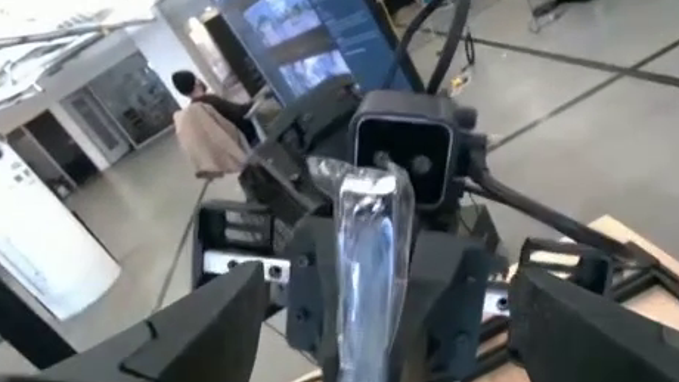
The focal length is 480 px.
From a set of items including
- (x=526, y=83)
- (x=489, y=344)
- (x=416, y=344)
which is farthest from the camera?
(x=526, y=83)

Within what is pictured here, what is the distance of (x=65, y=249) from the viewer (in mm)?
4013

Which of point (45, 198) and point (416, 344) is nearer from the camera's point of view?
point (416, 344)

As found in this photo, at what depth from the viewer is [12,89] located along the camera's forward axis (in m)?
4.90

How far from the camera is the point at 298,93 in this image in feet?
4.05

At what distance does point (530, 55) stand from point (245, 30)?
131.68 inches

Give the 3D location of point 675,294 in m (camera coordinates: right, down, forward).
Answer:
(0.441, 0.136, 0.618)

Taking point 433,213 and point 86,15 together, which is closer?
point 433,213

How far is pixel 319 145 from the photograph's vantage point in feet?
0.95

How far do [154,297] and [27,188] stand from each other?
1395mm

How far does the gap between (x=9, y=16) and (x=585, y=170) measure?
4612mm

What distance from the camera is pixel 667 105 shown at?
2.45m

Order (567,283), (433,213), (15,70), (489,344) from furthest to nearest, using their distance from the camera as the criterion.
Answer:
(15,70) → (489,344) → (433,213) → (567,283)

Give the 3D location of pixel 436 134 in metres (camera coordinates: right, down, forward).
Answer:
(0.043, -0.025, 0.214)

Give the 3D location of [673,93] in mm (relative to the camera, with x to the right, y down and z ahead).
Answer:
(1765, -513, 2502)

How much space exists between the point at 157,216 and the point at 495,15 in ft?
14.23

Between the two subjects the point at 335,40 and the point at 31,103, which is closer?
the point at 335,40

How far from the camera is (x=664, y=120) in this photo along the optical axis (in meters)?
2.35

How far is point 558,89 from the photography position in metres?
3.18

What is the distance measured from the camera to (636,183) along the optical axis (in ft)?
6.88

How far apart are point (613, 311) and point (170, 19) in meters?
5.86

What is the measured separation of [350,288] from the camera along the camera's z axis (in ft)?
0.44

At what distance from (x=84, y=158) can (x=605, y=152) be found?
532.1 centimetres
